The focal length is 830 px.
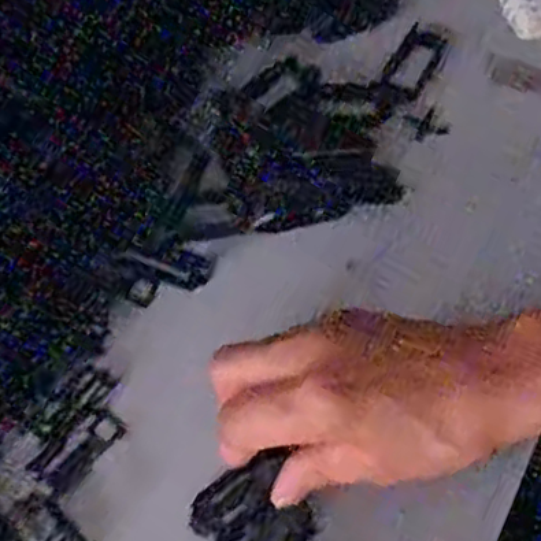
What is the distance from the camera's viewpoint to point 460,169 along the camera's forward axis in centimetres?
43.5

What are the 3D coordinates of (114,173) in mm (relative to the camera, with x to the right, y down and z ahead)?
(-74, -47, 416)

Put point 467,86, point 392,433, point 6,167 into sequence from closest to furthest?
point 392,433
point 6,167
point 467,86

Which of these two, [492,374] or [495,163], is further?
[495,163]

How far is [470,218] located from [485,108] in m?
0.07

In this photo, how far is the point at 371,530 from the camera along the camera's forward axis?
1.174 feet

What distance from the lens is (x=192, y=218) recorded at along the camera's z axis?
1.383 ft

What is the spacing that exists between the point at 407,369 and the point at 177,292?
0.444 ft

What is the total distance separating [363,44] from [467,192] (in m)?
0.10

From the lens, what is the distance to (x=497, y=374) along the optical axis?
0.34 metres

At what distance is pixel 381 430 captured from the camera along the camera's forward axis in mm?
318

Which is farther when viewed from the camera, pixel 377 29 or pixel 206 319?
pixel 377 29

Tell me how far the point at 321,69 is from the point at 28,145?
0.508 ft

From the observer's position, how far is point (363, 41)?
459mm

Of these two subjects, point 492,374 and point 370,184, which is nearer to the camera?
point 492,374

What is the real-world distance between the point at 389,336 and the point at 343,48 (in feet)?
0.64

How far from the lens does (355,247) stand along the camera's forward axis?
42.2 centimetres

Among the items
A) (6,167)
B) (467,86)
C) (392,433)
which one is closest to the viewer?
(392,433)

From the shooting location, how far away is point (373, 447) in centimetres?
32.0

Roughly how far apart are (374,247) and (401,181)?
1.58 inches

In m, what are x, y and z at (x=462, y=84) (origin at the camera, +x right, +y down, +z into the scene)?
(0.107, -0.104, 0.450)

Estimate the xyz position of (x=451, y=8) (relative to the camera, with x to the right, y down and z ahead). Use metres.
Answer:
(0.105, -0.153, 0.469)

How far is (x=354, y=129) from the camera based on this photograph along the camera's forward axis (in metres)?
0.44
